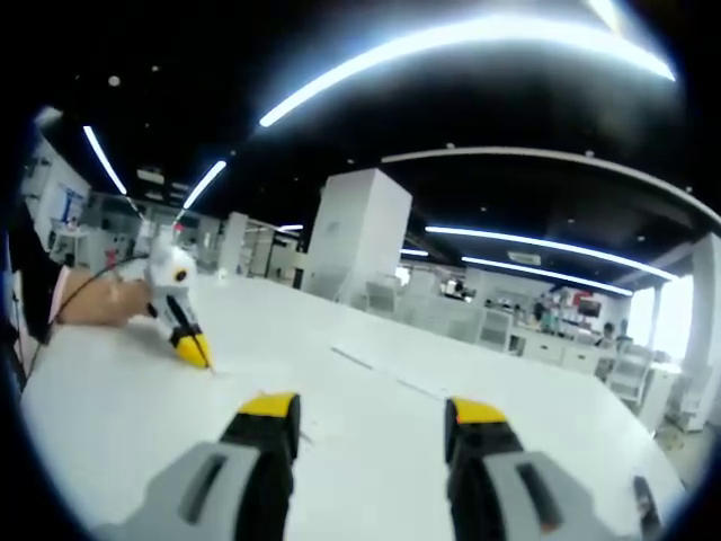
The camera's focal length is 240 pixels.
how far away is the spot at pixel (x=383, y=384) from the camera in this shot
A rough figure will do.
38 cm.
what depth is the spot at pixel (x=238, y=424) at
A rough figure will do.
7 cm.
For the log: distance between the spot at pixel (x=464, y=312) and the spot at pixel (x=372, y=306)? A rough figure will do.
185 cm.
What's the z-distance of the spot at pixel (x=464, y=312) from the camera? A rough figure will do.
102 cm.
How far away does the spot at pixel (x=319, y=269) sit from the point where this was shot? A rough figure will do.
345 cm.
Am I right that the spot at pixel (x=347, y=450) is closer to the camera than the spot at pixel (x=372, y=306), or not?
Yes.
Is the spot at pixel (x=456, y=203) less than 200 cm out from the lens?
No.
